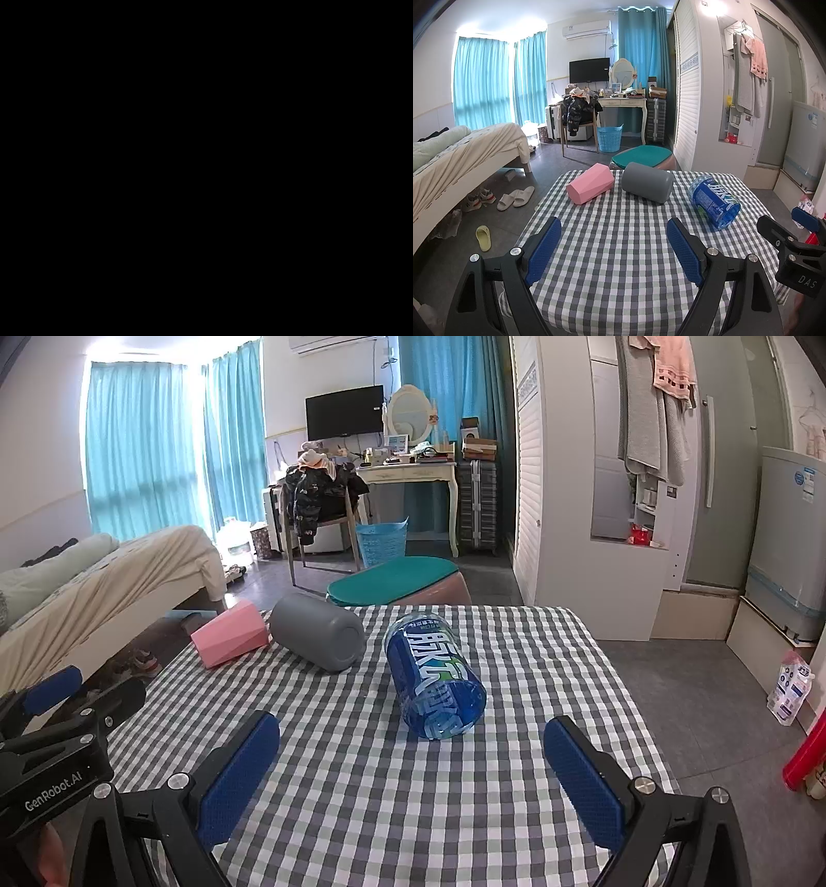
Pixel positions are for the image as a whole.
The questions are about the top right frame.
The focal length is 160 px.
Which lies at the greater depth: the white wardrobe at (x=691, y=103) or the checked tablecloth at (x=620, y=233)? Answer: The white wardrobe.
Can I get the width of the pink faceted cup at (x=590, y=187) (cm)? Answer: 5.9 centimetres.
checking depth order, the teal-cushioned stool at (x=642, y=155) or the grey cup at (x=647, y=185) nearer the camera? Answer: The grey cup.
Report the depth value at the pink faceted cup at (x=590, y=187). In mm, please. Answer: 328 millimetres.
